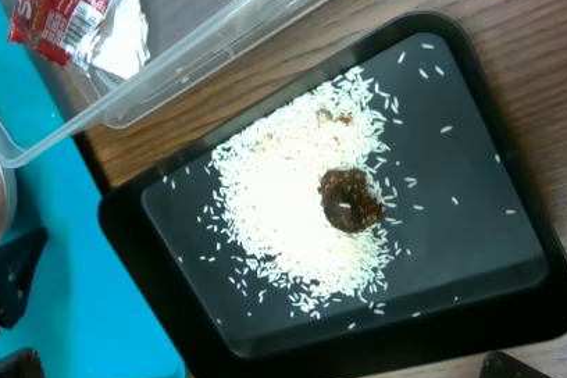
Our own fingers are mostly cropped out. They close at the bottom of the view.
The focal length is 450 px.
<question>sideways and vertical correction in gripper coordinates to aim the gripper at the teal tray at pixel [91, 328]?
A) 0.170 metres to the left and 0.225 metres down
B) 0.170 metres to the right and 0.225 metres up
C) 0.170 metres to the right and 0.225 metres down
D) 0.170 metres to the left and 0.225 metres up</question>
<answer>A</answer>
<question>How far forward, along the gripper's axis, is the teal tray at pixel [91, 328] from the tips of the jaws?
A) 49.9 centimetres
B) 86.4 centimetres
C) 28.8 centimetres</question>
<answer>C</answer>
